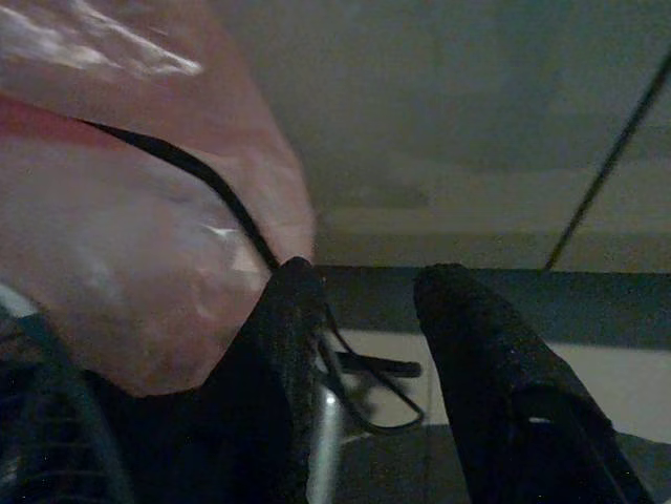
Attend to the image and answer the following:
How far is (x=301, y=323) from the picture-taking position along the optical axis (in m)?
0.076

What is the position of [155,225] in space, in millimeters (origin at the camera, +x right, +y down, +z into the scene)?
(-67, -11, 153)

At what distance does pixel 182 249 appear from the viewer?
0.162 meters

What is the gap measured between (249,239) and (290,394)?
0.126m

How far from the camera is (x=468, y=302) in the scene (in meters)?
0.078

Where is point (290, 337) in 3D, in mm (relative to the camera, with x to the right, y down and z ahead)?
(-8, 14, 71)

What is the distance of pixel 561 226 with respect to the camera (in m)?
0.441

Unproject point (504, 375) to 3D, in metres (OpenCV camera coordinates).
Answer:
(0.024, 0.018, 0.062)

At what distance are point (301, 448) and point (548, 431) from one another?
0.115 ft

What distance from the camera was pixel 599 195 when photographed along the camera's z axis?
0.366 m

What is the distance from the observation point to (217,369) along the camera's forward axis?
68mm

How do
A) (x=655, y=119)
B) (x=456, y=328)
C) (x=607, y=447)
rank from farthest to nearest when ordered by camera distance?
(x=655, y=119) → (x=456, y=328) → (x=607, y=447)

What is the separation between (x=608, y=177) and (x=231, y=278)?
0.309 meters

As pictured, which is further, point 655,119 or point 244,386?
point 655,119

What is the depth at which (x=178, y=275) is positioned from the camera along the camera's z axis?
0.163m

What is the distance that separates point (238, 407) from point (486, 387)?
3.7 cm

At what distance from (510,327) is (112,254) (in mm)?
130

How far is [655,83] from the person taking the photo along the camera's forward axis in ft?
0.738

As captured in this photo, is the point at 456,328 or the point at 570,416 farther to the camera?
the point at 456,328

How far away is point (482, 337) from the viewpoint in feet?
0.228

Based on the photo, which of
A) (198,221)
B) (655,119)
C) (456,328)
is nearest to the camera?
(456,328)

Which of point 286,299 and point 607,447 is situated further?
point 286,299
